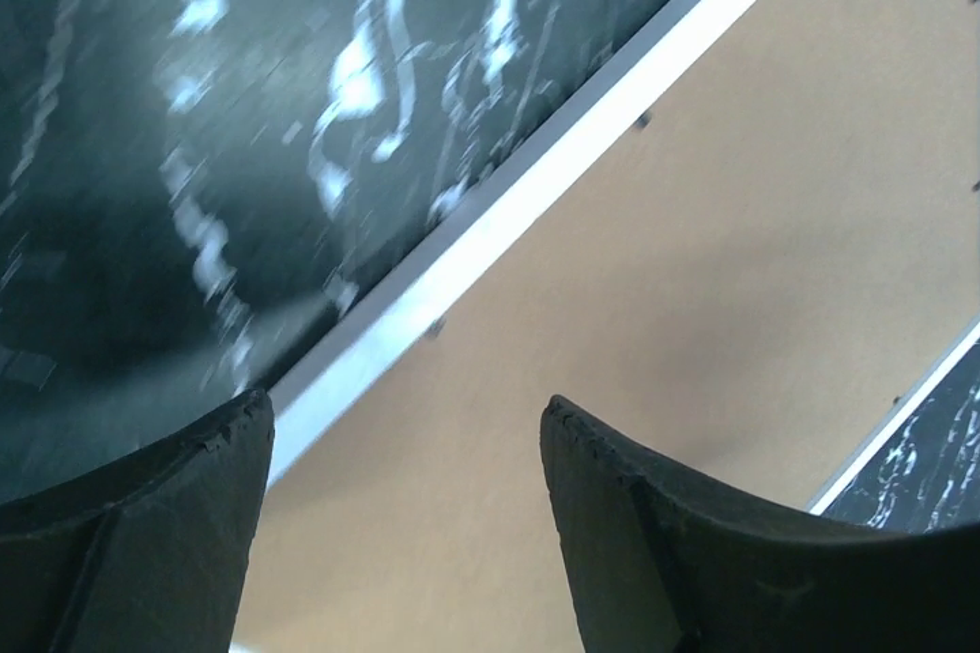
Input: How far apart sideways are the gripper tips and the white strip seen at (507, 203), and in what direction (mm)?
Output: 32 millimeters to the right, approximately.
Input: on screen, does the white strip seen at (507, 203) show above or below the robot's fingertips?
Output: In the 2D image, the white strip seen at (507, 203) is above the robot's fingertips.
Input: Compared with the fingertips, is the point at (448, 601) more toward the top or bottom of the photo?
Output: The point at (448, 601) is closer to the bottom edge than the fingertips.
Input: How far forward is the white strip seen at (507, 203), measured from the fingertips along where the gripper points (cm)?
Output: About 7.2 centimeters along the axis.
